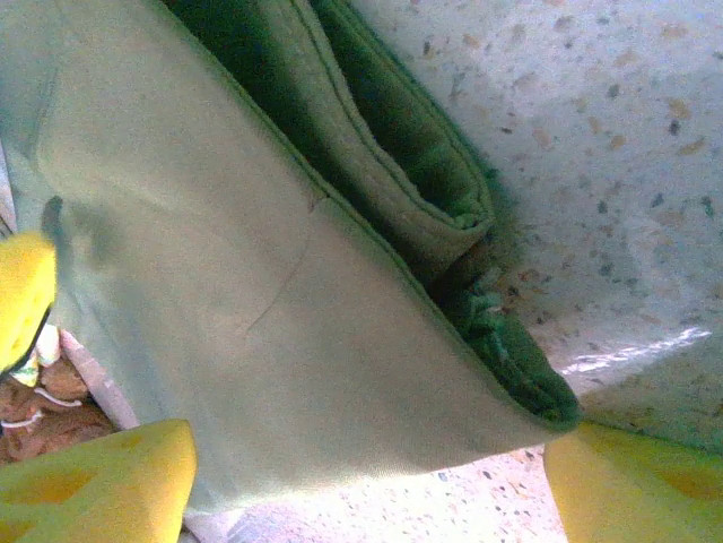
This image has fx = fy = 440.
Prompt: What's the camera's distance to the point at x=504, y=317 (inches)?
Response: The camera sees the point at x=504, y=317 at a depth of 3.2 in.

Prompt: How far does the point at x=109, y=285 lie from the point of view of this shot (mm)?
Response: Measured from the camera, the point at x=109, y=285 is 257 mm away.

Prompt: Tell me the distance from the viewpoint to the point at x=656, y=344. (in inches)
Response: Looking through the camera, the point at x=656, y=344 is about 2.7 in away.

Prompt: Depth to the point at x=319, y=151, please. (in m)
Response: The range from the camera to the point at x=319, y=151 is 0.087 m.

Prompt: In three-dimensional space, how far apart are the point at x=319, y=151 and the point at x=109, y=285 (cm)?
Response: The distance from the point at x=319, y=151 to the point at x=109, y=285 is 22.3 cm.

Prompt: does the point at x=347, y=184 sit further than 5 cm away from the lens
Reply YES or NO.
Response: YES

